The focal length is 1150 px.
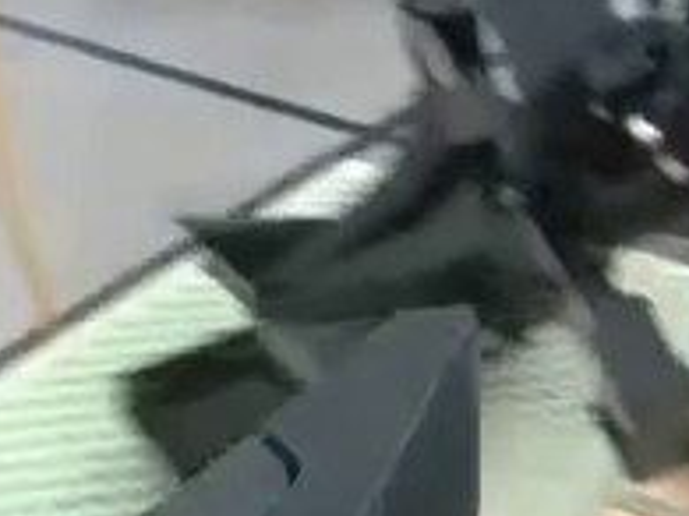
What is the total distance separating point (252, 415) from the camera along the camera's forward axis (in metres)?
0.425

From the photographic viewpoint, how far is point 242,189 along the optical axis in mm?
2708

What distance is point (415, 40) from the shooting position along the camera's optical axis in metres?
0.385

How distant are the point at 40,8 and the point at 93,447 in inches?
135.89

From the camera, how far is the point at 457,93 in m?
0.360

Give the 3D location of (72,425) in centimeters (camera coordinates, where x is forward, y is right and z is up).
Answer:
(45.2, -9.8, -6.0)

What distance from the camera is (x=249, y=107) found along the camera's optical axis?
3.100 metres

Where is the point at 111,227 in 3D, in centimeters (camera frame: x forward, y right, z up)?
(256.8, -49.0, 7.2)

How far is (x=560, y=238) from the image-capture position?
1.108 ft

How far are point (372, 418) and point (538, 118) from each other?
261 mm

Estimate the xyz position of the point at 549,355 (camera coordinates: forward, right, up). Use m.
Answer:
(0.484, 0.087, -0.041)

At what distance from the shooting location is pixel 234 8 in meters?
3.716

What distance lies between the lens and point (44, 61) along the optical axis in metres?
3.337

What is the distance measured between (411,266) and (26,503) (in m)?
0.164

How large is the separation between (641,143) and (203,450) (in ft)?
0.611

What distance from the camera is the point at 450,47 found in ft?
1.226

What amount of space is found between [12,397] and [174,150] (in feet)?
8.074

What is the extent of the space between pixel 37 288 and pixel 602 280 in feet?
6.981
